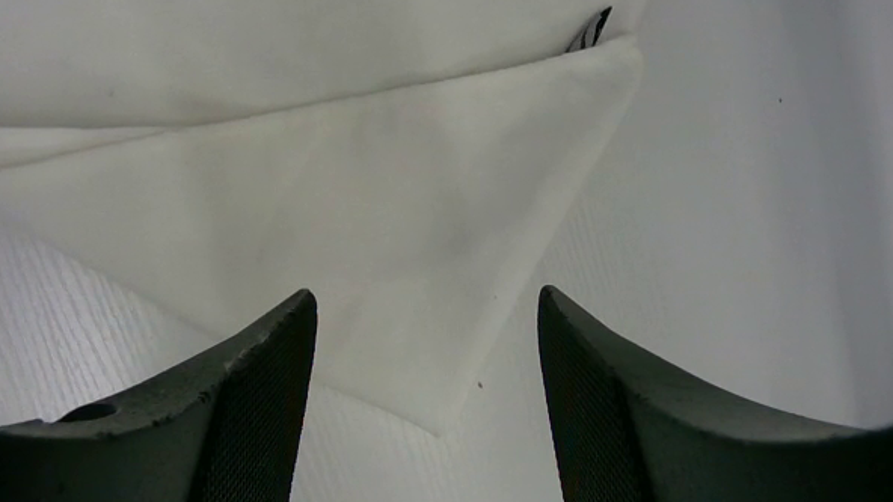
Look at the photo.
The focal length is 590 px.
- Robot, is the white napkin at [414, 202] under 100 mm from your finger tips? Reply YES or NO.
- NO.
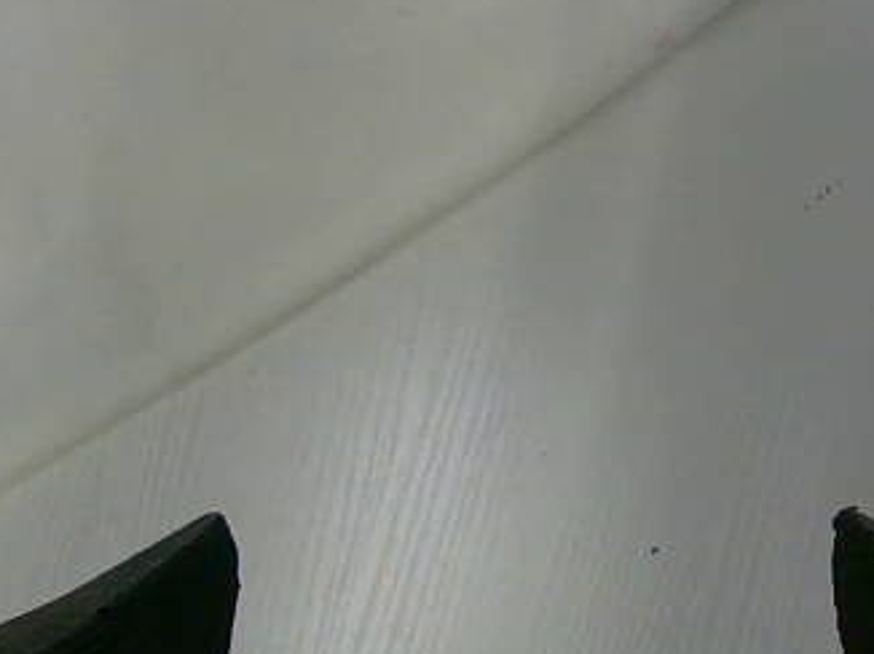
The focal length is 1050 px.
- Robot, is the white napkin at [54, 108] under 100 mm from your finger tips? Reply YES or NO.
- NO.
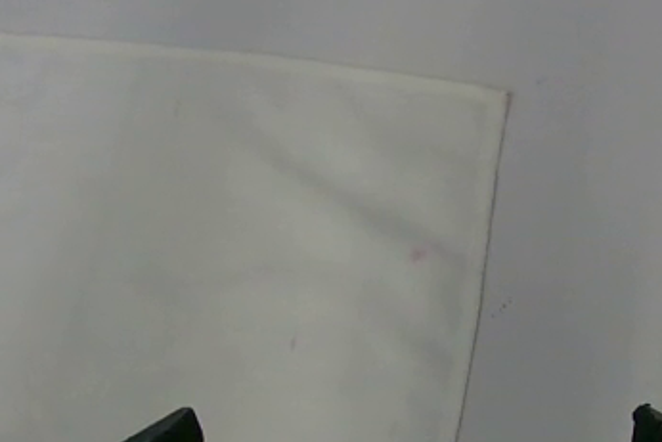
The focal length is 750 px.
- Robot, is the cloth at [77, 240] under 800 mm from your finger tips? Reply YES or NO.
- YES.
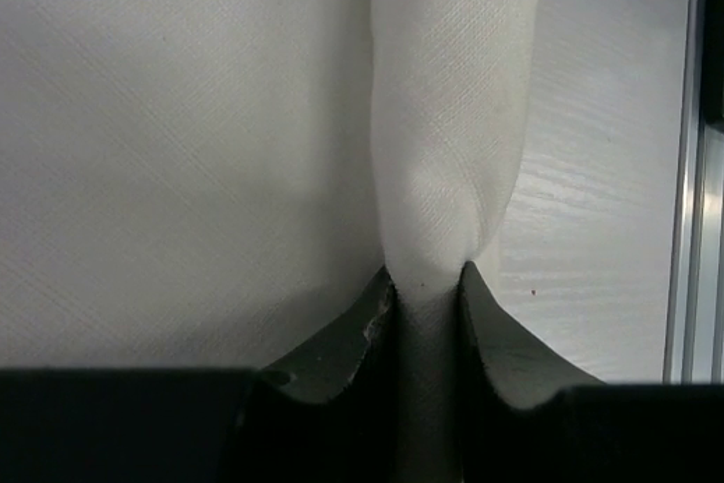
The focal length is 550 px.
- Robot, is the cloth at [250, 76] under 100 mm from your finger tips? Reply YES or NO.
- YES.
